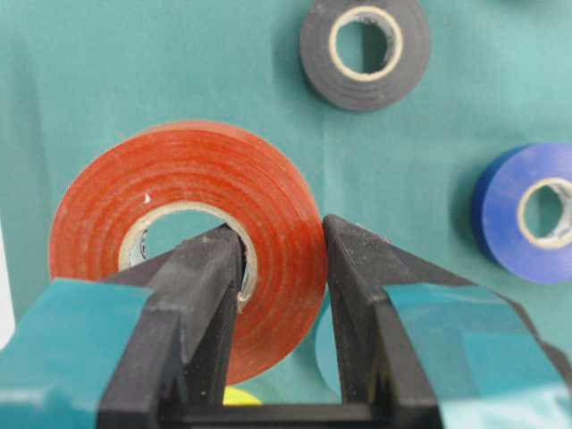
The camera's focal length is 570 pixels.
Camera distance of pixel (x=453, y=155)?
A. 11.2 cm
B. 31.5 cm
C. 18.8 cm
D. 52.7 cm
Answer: B.
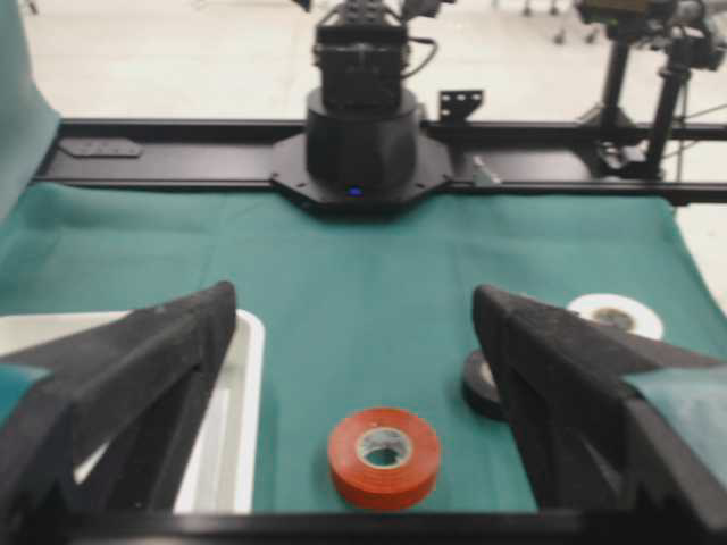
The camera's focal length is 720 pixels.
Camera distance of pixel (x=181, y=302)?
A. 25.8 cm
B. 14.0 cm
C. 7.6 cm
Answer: B.
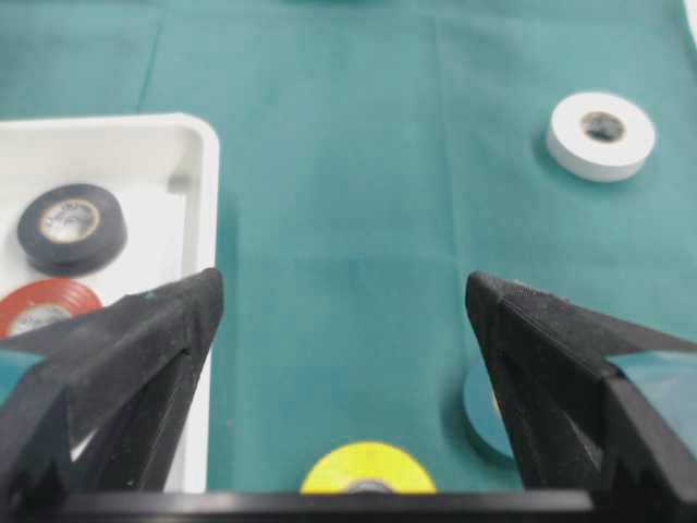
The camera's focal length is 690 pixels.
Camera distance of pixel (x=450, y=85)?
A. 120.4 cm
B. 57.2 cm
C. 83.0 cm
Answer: B.
